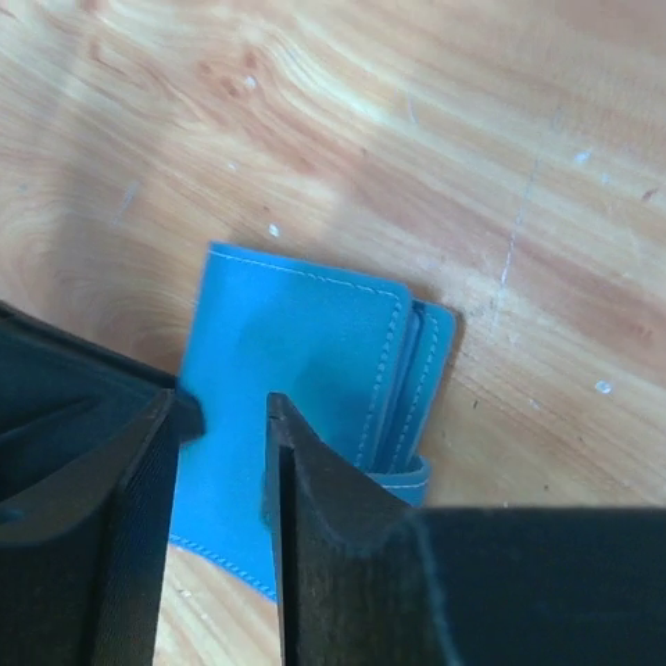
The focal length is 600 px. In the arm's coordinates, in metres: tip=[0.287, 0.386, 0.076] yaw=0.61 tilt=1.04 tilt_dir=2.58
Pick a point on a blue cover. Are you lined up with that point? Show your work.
Blue cover: at (311, 332)
Going straight down, the gripper lands at: (311, 398)
Offset right in the image: about 0.008 m
Offset up in the image: about 0.020 m
Image right, in the arm's axes = (cos(yaw), sin(yaw)) = (cos(0.61), sin(0.61)) = (0.820, 0.573)
Image up, in the arm's axes = (-sin(yaw), cos(yaw)) = (-0.573, 0.820)
Move = offset right * image right + offset up * image up = 0.008 * (0.820, 0.573) + 0.020 * (-0.573, 0.820) = (-0.005, 0.021) m
Target = tip + move = (0.287, 0.386) + (-0.005, 0.021) = (0.282, 0.407) m
Distance to move = sqrt((-0.005)^2 + 0.021^2) = 0.022 m
Lined up (within 0.02 m)? 0.022 >= 0.02, so no
